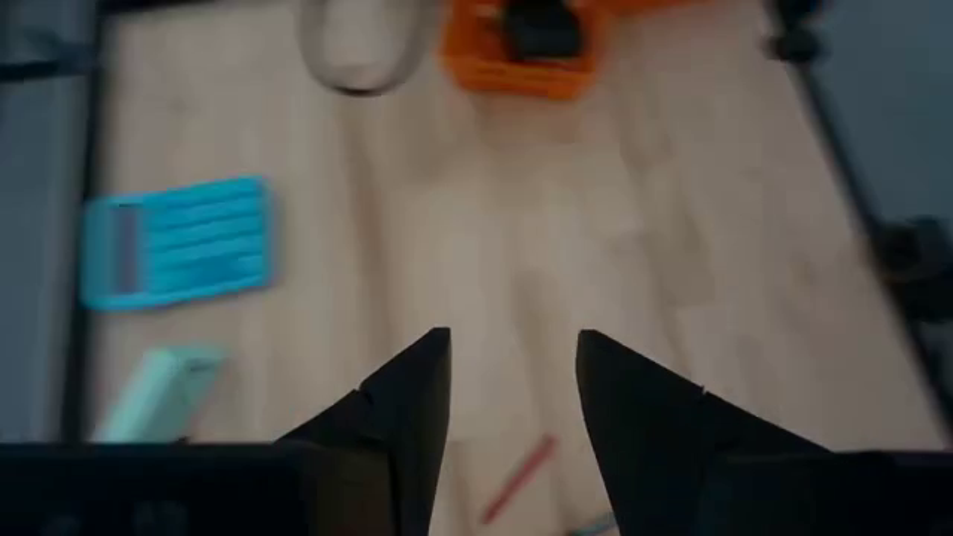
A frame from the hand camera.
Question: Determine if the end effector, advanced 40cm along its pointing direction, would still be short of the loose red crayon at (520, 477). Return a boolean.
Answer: False

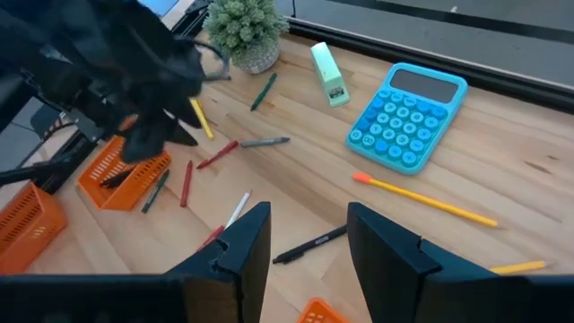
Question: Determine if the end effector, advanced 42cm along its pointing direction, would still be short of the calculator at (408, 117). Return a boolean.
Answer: False

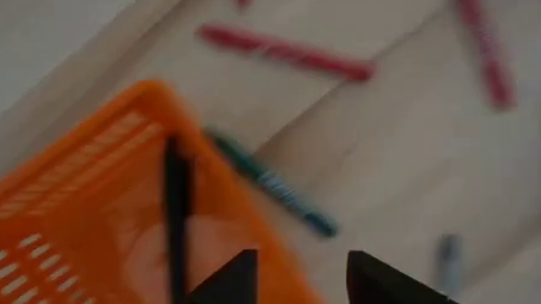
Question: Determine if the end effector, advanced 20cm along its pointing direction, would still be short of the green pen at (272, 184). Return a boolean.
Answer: False

